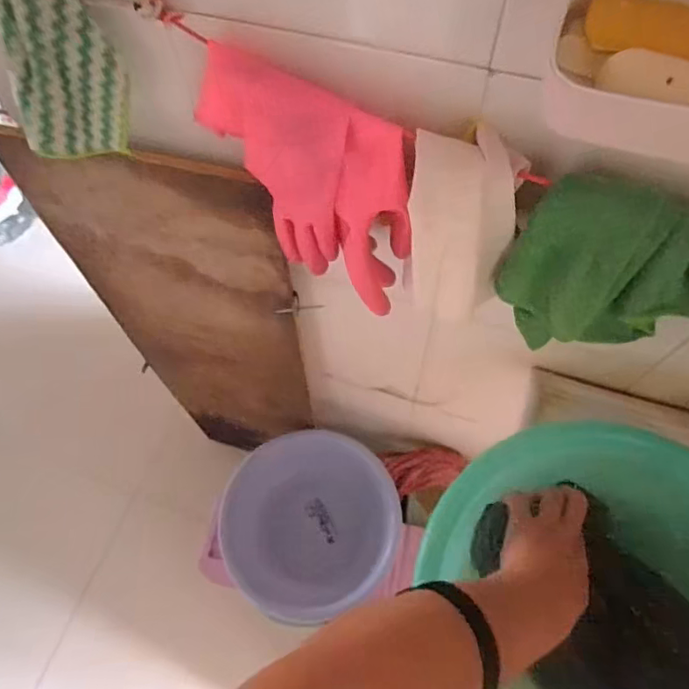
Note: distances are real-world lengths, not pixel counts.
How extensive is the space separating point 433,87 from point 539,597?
1.401ft

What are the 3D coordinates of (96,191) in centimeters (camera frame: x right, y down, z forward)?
(-27.6, -17.1, 58.4)

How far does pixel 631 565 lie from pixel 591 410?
0.176 metres

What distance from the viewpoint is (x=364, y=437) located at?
3.543 feet

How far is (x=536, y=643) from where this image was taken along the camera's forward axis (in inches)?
17.93

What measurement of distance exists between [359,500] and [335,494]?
0.162 feet

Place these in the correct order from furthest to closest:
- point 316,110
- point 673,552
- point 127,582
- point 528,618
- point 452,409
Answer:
1. point 127,582
2. point 452,409
3. point 673,552
4. point 528,618
5. point 316,110

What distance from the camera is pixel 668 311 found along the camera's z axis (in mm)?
395

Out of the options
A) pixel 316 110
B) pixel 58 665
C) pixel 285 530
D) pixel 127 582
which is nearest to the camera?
pixel 316 110

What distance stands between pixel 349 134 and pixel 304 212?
0.079m

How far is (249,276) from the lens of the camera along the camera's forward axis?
0.645 meters

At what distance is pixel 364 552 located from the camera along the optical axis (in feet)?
3.445

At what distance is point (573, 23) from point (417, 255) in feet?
0.589

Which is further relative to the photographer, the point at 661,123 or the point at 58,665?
the point at 58,665

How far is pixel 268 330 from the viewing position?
2.488 ft

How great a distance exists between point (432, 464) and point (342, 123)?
84.3 cm

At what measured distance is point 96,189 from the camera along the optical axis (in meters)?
0.581

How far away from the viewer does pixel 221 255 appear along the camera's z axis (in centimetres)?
62.9

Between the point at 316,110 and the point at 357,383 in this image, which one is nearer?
the point at 316,110

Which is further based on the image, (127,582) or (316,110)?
(127,582)

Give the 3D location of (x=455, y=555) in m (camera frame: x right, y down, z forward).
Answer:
(0.106, 0.200, 0.512)

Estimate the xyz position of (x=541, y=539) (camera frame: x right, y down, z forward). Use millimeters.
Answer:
(180, 178, 491)

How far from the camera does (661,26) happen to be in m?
0.259
